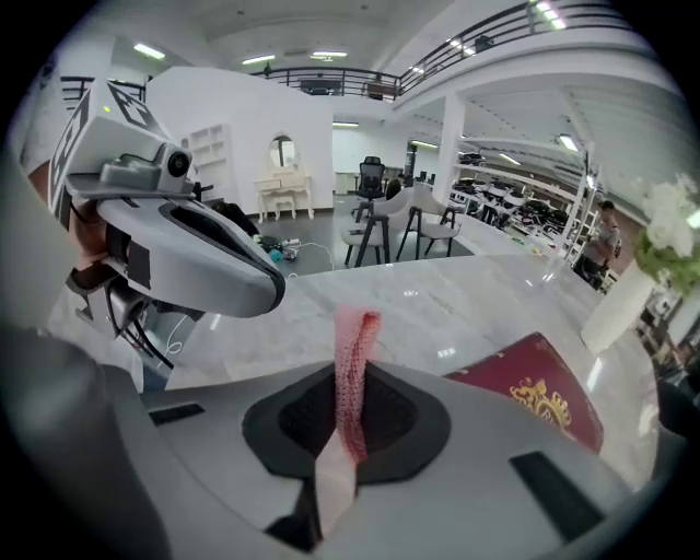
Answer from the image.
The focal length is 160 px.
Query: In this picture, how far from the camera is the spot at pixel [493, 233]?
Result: 2.04 metres.
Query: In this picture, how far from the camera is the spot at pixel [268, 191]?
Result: 2.53 metres.
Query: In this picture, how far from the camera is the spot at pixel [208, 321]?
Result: 0.18 metres.
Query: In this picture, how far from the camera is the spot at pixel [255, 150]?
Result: 2.29 metres.
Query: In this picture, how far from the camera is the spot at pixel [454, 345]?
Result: 0.17 metres.
